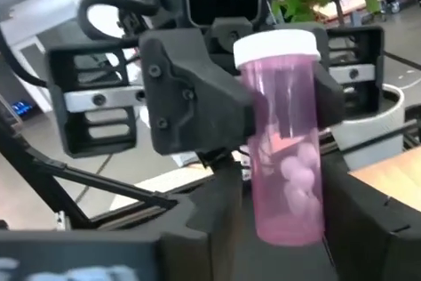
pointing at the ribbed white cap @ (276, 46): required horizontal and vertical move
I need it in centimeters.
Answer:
Slide 0.2 centimetres to the left and 4.7 centimetres up.
